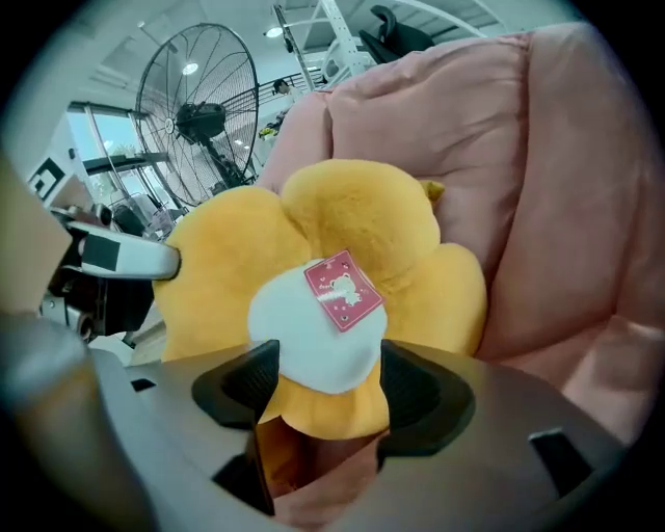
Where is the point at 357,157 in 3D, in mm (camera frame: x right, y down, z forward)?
(54, -193, 255)

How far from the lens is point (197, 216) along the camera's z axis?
10.4cm

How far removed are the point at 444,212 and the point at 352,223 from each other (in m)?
0.134

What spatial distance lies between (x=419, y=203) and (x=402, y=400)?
0.424ft

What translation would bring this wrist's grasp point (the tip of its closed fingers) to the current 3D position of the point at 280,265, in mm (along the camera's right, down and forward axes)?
(-29, -51, 7)

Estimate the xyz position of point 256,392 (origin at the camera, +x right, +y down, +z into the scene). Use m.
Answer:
(-0.038, 0.068, 0.063)

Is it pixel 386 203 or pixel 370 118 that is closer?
pixel 386 203

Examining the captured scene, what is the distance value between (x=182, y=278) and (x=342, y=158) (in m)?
0.325

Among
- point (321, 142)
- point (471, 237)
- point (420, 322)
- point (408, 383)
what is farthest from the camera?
point (321, 142)

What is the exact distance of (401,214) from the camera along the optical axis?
103 mm

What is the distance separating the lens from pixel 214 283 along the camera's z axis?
0.329ft

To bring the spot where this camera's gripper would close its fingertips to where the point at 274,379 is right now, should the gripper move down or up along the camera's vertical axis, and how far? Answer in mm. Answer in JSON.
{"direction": "down", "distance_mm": 20}

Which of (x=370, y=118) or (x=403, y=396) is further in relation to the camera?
(x=370, y=118)

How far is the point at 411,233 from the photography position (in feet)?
0.342

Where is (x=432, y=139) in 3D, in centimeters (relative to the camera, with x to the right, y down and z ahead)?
(13.4, -15.8, 15.0)

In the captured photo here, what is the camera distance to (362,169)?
107 millimetres

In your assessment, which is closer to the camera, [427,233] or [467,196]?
[427,233]

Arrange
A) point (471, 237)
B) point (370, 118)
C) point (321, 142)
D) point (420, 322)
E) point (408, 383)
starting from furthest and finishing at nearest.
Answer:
point (321, 142) > point (370, 118) > point (471, 237) > point (420, 322) > point (408, 383)

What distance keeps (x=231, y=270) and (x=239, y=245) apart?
0.064ft

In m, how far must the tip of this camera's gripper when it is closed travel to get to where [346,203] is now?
0.098

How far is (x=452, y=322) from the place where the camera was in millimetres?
95

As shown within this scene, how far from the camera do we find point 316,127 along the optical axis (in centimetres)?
29.2

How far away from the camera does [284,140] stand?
314 mm

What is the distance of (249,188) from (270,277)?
8.2cm

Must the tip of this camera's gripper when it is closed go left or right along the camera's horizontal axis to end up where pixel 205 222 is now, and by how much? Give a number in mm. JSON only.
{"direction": "left", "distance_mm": 90}

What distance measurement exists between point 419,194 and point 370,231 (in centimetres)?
5.2

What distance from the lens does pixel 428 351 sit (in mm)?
63
